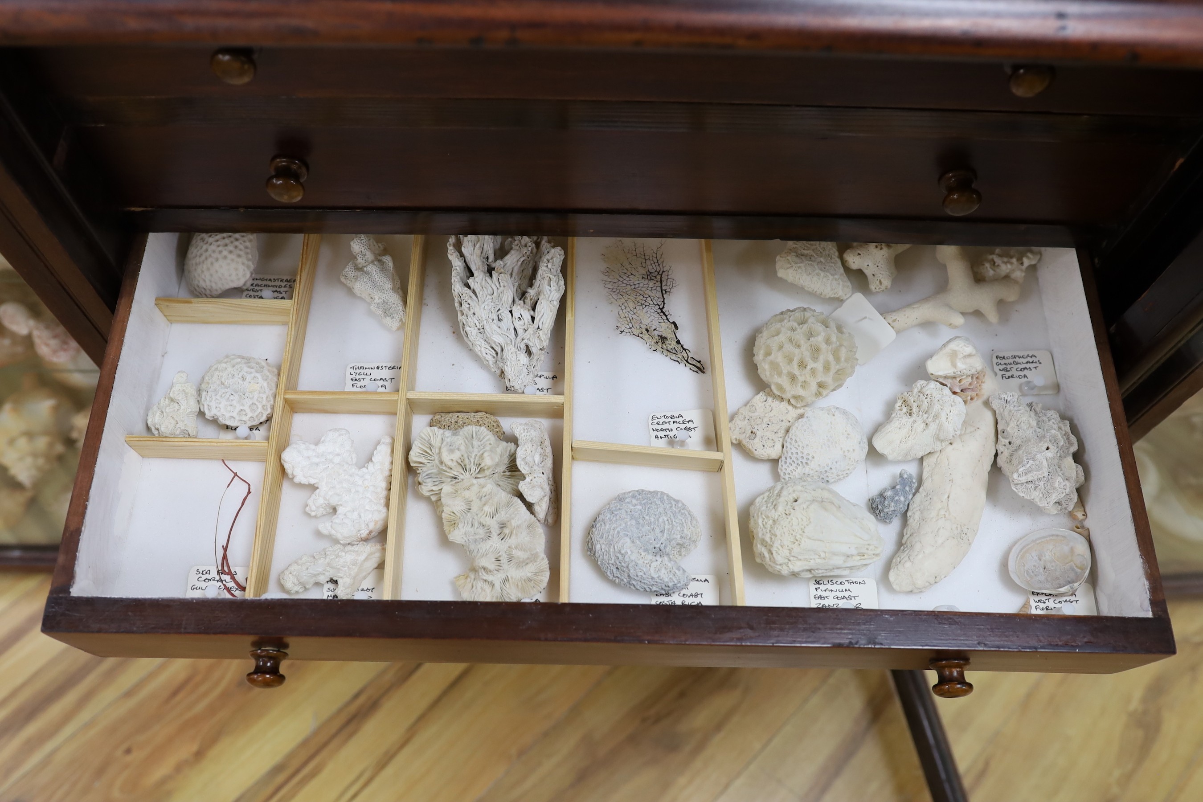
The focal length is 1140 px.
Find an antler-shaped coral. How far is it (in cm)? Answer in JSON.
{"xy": [955, 296], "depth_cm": 70.3}
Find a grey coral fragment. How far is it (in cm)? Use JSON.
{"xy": [507, 301], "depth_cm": 68.5}
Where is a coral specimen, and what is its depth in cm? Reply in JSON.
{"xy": [947, 501], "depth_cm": 65.8}
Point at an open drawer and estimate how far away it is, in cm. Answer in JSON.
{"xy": [591, 460], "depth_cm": 68.3}
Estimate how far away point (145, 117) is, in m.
0.564
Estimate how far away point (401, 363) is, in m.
0.692
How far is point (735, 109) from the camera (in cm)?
54.7
